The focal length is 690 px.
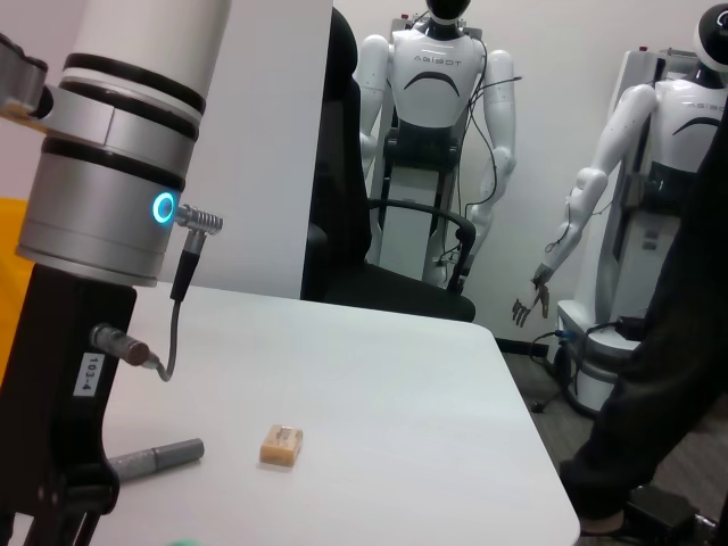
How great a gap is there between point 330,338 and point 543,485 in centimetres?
28.3

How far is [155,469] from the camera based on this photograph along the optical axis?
16.72 inches

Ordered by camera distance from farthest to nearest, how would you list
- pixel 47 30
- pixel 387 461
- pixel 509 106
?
pixel 509 106, pixel 47 30, pixel 387 461

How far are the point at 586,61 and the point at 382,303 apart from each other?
1456 millimetres

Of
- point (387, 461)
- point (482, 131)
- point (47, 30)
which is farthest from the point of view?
point (482, 131)

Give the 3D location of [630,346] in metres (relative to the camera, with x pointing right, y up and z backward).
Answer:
(0.966, -0.249, -2.457)

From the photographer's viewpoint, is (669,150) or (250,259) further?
(669,150)

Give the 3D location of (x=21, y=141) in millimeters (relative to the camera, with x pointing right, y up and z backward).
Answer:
(-380, 153, -795)

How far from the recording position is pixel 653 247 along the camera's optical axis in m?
2.57

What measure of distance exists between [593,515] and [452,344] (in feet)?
3.60

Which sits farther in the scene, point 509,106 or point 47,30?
point 509,106

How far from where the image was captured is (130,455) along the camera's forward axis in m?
0.42

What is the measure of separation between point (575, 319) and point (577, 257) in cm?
34.7

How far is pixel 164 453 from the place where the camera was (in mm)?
429

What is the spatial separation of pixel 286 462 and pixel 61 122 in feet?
0.90

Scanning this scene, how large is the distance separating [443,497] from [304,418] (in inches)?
5.11

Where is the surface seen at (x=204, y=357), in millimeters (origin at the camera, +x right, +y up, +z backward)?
(-134, -73, -614)

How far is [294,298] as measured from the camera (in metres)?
0.88

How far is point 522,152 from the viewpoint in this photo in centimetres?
274.8

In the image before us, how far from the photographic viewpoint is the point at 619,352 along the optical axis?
242.1 centimetres

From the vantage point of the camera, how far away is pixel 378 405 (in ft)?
1.84

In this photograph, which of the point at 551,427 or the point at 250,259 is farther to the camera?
the point at 551,427

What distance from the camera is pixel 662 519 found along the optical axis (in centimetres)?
156.9
